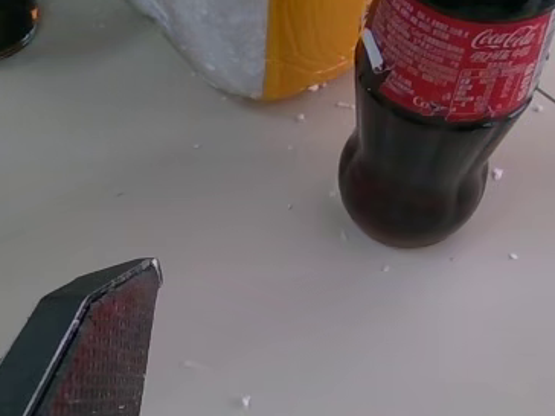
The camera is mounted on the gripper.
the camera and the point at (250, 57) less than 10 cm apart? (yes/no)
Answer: No.
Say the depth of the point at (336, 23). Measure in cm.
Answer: Approximately 25.1 cm.
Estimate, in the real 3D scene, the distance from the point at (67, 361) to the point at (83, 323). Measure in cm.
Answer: Roughly 0.7 cm.
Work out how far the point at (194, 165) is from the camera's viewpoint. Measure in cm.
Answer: About 26.2 cm.
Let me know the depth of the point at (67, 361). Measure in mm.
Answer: About 66 mm from the camera.
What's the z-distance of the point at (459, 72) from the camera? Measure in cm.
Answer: 16.4 cm or so.
